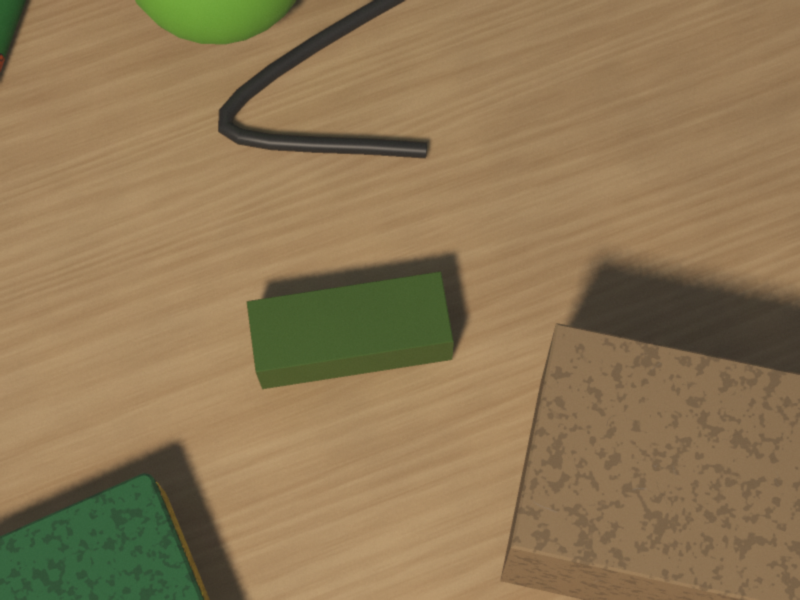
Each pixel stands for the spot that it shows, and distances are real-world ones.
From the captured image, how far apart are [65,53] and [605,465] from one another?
10.35 inches

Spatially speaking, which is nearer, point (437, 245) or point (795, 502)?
point (795, 502)

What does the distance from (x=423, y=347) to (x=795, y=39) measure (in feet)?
0.619

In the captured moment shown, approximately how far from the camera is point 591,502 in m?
0.424

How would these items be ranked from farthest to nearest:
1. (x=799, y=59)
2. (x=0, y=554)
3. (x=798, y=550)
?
(x=799, y=59)
(x=0, y=554)
(x=798, y=550)

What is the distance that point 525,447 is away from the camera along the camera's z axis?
19.56 inches

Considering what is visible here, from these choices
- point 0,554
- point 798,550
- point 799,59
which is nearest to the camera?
point 798,550

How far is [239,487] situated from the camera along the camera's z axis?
0.494 m

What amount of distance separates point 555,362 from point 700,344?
0.297 ft

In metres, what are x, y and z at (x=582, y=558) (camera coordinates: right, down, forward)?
(0.052, 0.074, 0.419)

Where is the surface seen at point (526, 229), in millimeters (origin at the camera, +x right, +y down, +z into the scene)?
(45, -25, 523)

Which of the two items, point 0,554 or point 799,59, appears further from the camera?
point 799,59

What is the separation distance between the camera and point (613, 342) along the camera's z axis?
0.440 m

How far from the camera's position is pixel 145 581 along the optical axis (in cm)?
45.7

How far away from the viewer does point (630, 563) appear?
16.45 inches

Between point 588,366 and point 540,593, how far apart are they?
0.088m

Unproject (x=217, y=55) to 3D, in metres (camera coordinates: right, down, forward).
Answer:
(-0.068, -0.091, 0.548)

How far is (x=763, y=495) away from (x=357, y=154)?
196 millimetres

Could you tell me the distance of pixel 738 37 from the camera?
1.794 feet

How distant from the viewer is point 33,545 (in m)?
0.461

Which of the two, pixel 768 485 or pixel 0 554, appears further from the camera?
pixel 0 554

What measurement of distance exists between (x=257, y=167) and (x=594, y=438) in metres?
0.174

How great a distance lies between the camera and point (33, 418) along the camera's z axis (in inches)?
19.81
